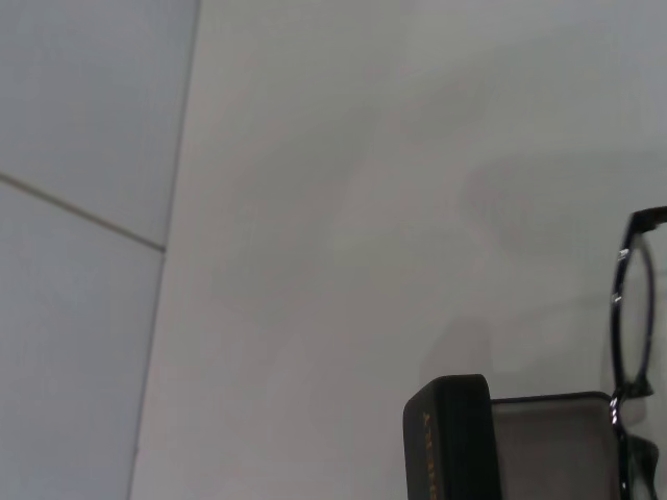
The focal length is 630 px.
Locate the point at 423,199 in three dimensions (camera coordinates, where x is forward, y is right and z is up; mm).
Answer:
(357, 54, 30)

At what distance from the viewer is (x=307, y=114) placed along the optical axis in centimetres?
44.1

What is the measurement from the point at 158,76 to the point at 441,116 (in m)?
0.238

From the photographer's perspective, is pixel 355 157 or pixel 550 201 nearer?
pixel 550 201

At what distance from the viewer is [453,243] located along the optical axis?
336 mm

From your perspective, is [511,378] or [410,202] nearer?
[511,378]

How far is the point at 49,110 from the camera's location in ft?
1.329

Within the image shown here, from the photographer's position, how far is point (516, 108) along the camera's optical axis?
1.122ft

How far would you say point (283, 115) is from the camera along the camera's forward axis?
0.456m

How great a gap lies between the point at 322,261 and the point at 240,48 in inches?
8.94

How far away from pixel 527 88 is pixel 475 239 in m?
0.088

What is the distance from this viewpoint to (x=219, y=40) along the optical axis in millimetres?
541

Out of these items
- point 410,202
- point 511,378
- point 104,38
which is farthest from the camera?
point 104,38

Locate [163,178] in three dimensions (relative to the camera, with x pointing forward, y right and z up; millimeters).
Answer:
(473, -121, 55)

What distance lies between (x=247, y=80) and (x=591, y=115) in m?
0.272

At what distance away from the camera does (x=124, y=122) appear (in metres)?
0.454

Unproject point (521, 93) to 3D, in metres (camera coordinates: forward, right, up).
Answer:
(0.343, 0.105, 0.086)

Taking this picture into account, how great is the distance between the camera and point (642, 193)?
0.942 ft

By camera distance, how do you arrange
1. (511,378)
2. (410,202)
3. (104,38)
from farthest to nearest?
(104,38)
(410,202)
(511,378)

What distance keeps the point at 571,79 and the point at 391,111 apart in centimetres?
10.8

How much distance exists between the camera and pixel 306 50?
1.530ft

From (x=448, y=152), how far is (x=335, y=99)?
0.107 meters

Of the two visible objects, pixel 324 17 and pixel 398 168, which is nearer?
pixel 398 168
